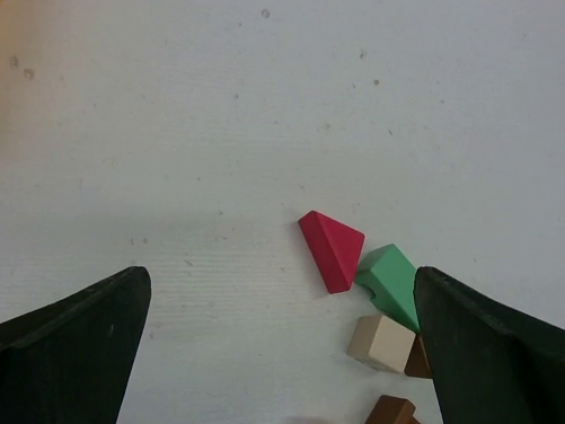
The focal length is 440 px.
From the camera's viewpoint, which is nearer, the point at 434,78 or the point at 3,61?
the point at 3,61

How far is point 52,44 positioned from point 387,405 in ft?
1.08

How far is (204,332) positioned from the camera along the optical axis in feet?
0.91

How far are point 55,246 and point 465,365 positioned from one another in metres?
0.24

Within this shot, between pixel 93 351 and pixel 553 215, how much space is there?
447 millimetres

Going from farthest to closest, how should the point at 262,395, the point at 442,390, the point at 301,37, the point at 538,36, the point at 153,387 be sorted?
1. the point at 538,36
2. the point at 301,37
3. the point at 262,395
4. the point at 153,387
5. the point at 442,390

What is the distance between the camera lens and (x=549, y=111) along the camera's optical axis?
0.46 m

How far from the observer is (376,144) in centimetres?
36.7

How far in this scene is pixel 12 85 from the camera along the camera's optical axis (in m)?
0.28

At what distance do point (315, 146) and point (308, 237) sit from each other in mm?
76

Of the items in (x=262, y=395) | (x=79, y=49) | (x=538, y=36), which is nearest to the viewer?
(x=262, y=395)

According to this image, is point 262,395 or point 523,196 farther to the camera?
point 523,196

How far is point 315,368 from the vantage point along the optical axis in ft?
0.98

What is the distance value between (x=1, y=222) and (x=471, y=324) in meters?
0.26

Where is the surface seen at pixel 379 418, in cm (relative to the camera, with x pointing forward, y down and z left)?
(29.1, 14.1, -6.6)

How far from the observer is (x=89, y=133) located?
0.29 metres

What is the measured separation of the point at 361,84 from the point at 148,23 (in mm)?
175

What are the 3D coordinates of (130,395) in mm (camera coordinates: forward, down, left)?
(254, 107, 88)

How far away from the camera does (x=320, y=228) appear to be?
0.972ft

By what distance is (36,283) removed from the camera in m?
0.25

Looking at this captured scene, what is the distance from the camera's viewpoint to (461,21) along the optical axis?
1.466 feet

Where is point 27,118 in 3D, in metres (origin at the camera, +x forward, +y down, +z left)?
(0.278, -0.057, 0.157)

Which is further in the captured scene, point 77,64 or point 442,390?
point 77,64
